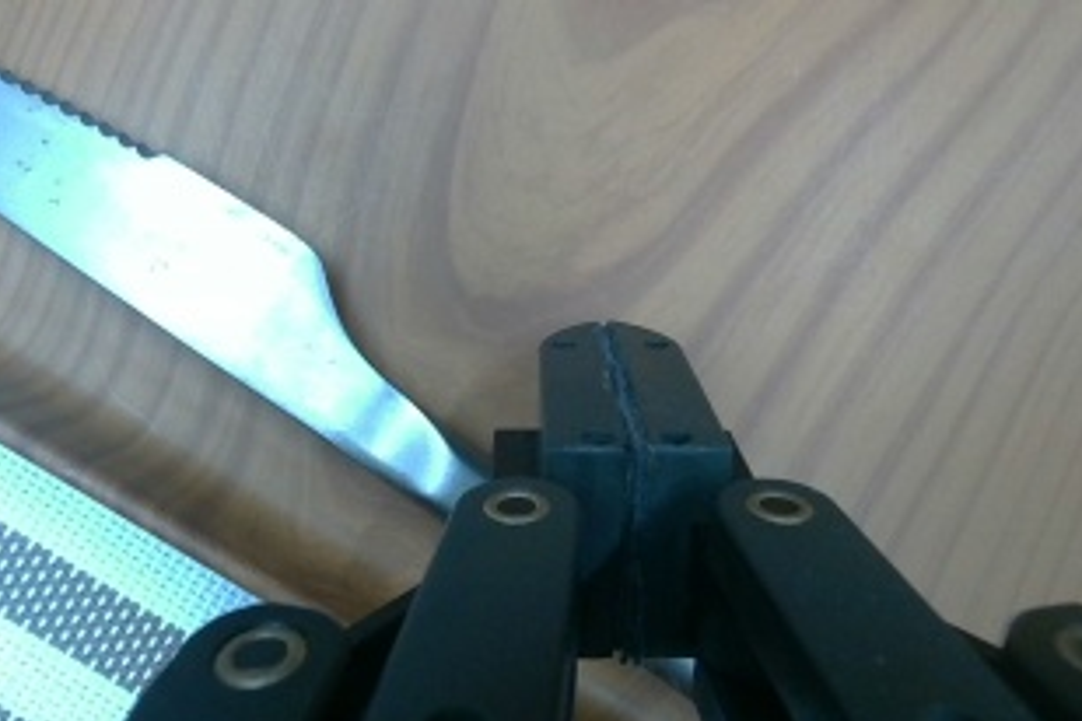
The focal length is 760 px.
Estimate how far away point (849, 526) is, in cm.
7.3
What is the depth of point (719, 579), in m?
0.07
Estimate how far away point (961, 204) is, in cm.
11.5
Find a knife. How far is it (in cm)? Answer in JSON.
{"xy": [183, 264], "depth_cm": 10.8}
